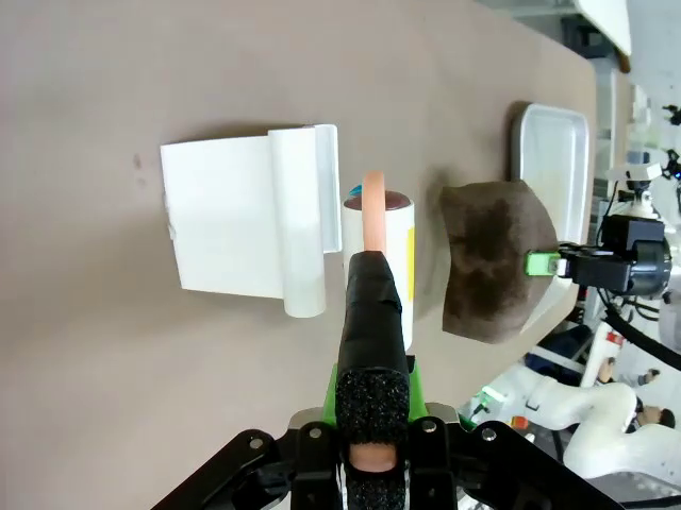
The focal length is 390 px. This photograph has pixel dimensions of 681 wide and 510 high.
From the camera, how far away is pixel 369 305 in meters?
0.125

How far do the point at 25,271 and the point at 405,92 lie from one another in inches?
13.91

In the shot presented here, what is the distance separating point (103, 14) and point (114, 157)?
99 mm

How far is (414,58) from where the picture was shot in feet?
1.124

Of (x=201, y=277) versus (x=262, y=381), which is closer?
(x=201, y=277)

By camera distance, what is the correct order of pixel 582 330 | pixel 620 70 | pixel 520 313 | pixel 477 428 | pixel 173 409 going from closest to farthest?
pixel 477 428, pixel 173 409, pixel 520 313, pixel 582 330, pixel 620 70

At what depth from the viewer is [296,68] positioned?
0.899 feet

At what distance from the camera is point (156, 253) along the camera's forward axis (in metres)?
0.248

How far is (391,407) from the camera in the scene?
0.095 metres

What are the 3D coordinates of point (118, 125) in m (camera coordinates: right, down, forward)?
(-0.142, -0.087, 0.209)

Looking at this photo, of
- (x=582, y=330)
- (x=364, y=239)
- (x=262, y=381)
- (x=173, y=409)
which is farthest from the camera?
(x=582, y=330)

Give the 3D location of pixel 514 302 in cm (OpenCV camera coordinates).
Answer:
(17.6, 4.2, 36.3)

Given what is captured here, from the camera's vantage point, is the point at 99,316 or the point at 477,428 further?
the point at 99,316

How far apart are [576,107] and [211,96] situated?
68.4 centimetres

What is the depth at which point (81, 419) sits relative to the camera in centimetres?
23.4

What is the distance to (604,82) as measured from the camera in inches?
52.40

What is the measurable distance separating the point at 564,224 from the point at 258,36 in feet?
2.146

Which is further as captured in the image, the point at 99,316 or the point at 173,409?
the point at 173,409

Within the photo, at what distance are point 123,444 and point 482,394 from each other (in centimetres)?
79.9

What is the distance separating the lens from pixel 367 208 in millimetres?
186

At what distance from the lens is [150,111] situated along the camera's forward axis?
0.220 metres

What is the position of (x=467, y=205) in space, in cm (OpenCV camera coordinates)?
(12.8, -5.6, 37.3)

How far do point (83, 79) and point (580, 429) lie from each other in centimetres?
97.0
